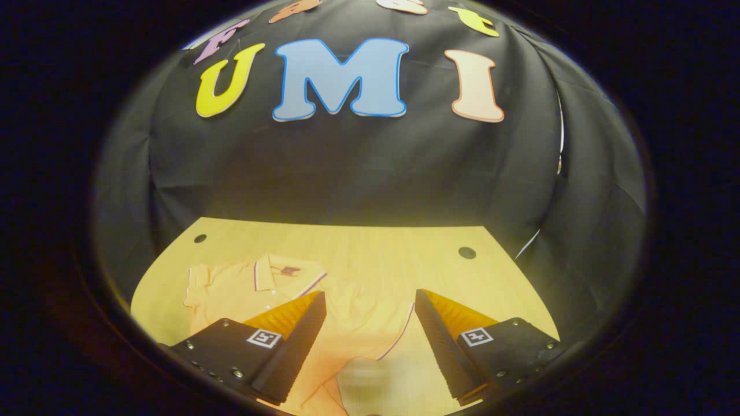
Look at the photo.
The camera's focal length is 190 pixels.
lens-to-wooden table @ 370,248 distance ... 0.470 m
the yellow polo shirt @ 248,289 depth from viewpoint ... 0.300 m
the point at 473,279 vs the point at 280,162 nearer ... The point at 473,279
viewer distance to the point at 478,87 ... 0.350 m
